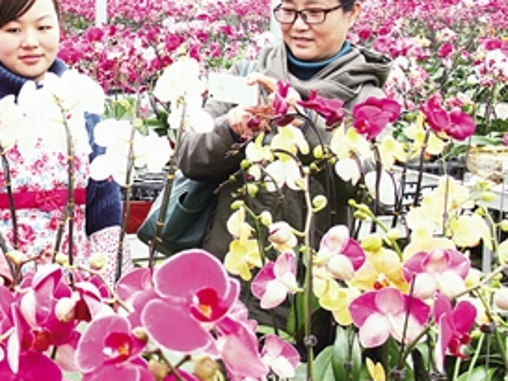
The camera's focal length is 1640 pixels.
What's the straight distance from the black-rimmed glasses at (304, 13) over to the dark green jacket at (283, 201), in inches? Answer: The vector from the black-rimmed glasses at (304, 13) to the dark green jacket at (283, 201) has a length of 16.6in.
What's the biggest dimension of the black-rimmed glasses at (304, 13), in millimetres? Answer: Judging from the image, the black-rimmed glasses at (304, 13) is about 143mm long.
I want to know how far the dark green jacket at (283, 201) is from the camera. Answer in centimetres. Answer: From the lens, the dark green jacket at (283, 201) is about 303.2cm away.
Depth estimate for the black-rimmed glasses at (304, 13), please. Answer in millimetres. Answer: Measured from the camera, the black-rimmed glasses at (304, 13) is 3231mm away.
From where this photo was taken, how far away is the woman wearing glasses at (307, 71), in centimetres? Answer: Looking through the camera, the woman wearing glasses at (307, 71) is about 323.8cm away.
